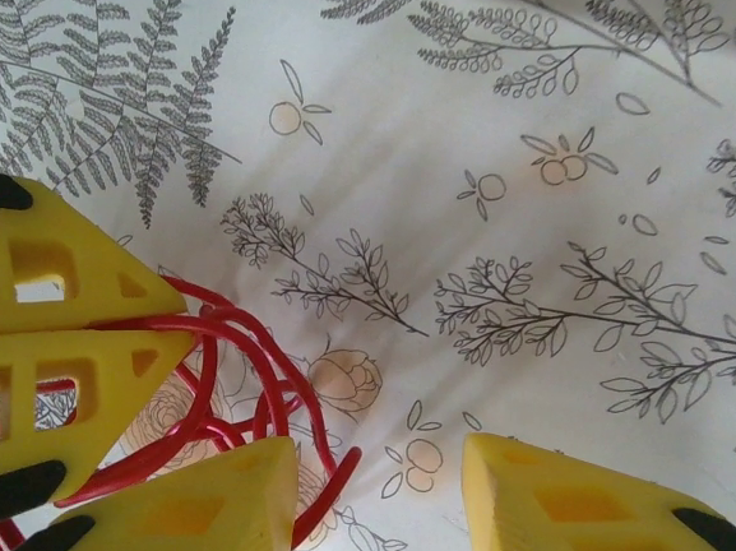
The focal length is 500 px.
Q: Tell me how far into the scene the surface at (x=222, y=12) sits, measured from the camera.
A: It's about 122 millimetres away.
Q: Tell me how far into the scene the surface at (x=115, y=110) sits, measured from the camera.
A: It's about 137 millimetres away.
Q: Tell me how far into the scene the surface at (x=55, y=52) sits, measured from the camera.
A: It's about 141 millimetres away.
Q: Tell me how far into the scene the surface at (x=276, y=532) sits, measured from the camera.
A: It's about 76 millimetres away.
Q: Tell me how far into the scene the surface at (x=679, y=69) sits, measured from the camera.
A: It's about 92 millimetres away.
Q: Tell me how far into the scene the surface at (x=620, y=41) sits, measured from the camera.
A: It's about 94 millimetres away.
